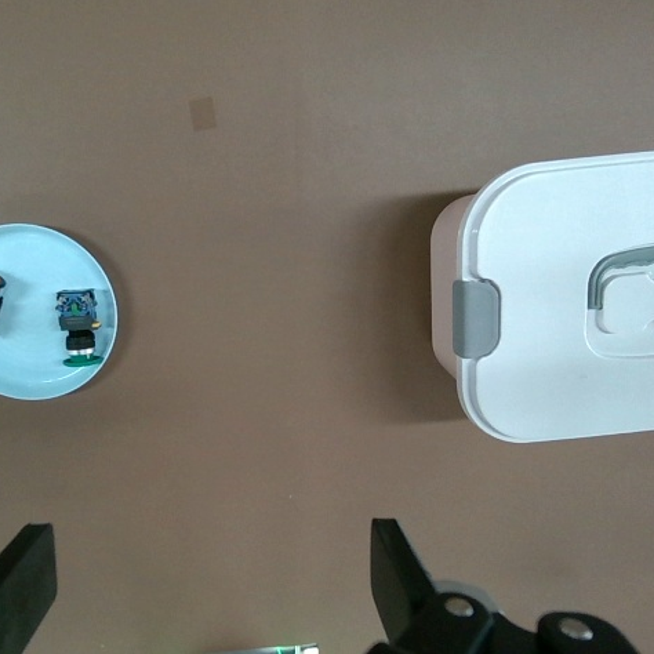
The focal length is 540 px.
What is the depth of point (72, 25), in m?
0.505
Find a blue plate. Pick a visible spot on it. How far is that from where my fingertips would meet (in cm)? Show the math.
Where the fingertips would meet: pixel (216, 530), depth ≈ 16.4 cm
Blue plate: pixel (17, 363), depth ≈ 57.2 cm
Forward = object depth - fingertip depth = 57.2 - 16.4 = 40.8 cm
Right of the fingertips ≈ -24.0 cm
Down from the fingertips ≈ -2.5 cm
Total distance = √(forward² + right² + down²) = √(40.8² + (-24.0)² + (-2.5)²) = 47.4 cm
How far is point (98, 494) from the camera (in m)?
0.615
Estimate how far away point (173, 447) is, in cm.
60.7
